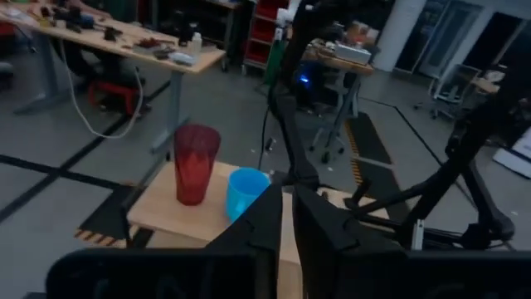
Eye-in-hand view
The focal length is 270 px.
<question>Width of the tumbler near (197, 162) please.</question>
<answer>7.3cm or so.</answer>
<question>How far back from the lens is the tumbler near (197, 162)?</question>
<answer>The tumbler near (197, 162) sits about 51.5cm away.</answer>
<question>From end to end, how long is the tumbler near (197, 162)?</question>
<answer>I'd guess 17.2cm.</answer>
